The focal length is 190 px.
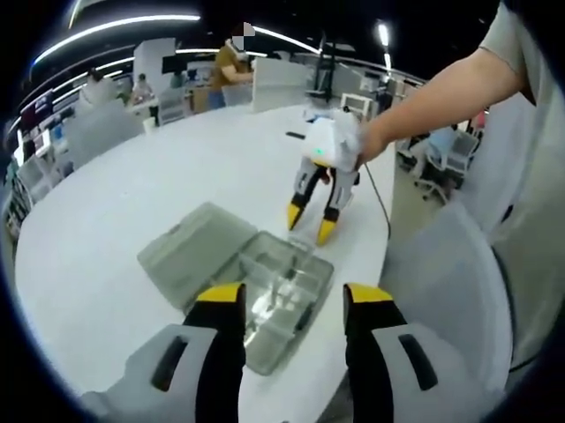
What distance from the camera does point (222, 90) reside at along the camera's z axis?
1.192m

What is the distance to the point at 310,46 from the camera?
3.748 metres

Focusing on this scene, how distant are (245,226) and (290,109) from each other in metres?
1.237

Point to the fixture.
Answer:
(281,291)

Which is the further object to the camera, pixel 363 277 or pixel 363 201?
pixel 363 201

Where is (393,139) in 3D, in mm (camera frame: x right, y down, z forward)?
(165, -106, 256)

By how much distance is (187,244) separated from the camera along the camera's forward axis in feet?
0.878

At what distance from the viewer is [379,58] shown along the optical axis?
3664 millimetres

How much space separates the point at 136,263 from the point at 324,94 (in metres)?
2.194

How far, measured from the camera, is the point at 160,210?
0.334 metres

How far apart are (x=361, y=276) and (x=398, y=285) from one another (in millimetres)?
67

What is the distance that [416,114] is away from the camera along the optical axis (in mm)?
204

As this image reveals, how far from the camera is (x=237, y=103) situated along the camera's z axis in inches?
52.35

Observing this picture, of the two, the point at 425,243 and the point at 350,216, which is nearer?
the point at 425,243

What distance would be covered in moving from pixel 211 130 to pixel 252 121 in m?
0.246

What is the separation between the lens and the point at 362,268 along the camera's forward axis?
28.5 centimetres

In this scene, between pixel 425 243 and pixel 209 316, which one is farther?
pixel 425 243

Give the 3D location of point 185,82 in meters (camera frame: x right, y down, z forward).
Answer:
(-2.137, -2.519, 2.763)
